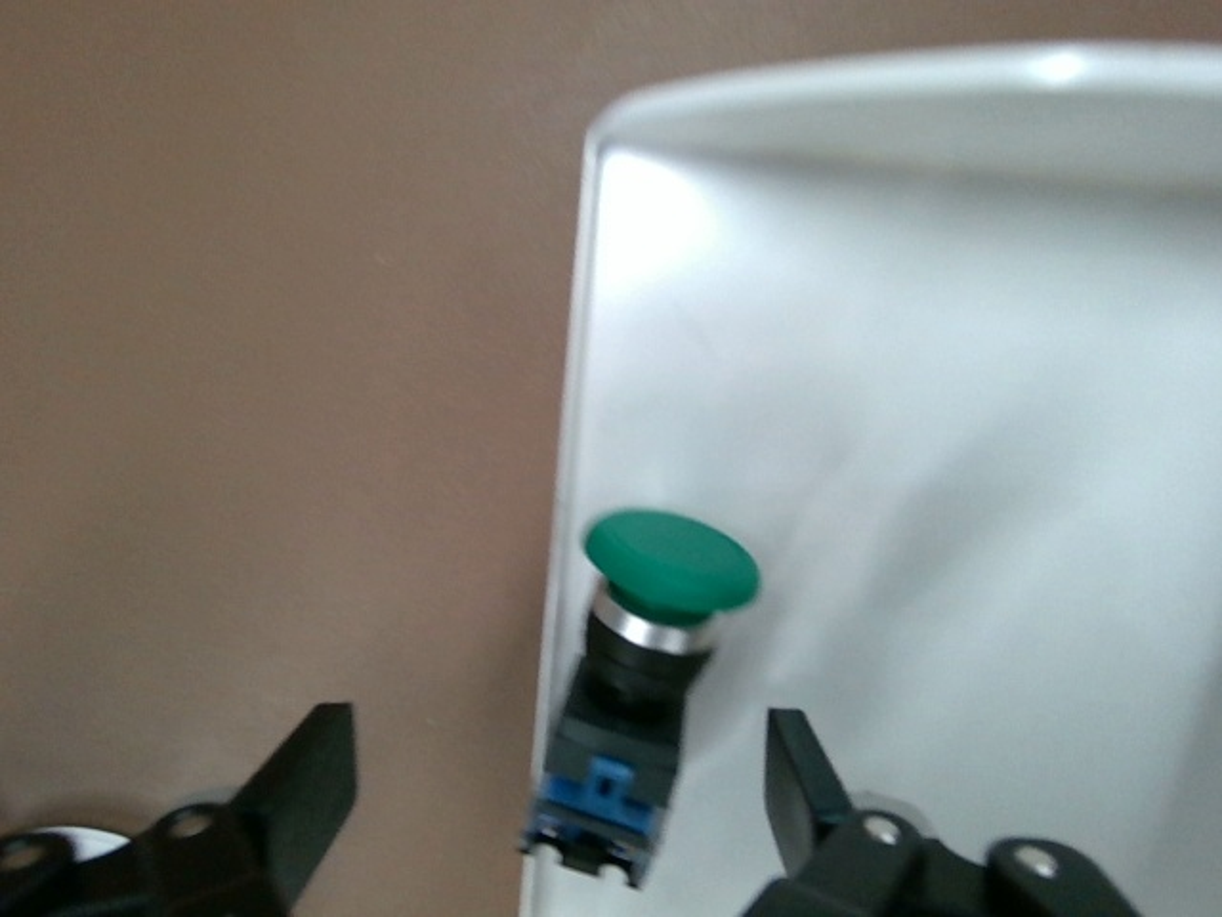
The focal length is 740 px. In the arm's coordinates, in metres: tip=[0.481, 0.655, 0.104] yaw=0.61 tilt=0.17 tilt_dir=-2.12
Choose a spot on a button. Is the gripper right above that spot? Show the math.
Button: at (642, 667)
Going straight down, the gripper lands at: (574, 710)
Gap right in the image ≈ 0.015 m
Gap up in the image ≈ 0.010 m
Image right, in the arm's axes = (cos(yaw), sin(yaw)) = (cos(0.61), sin(0.61)) = (0.820, 0.573)
Image up, in the arm's axes = (-sin(yaw), cos(yaw)) = (-0.573, 0.820)
Move = gap right · image right + gap up · image up = 0.015 · (0.820, 0.573) + 0.010 · (-0.573, 0.820) = (0.007, 0.017) m
Goal = tip + move = (0.481, 0.655) + (0.007, 0.017) = (0.488, 0.672) m
Length of the move = √(0.007² + 0.017²) = 0.018 m
Lined up (within 0.02 m)? 0.018 < 0.02, so yes
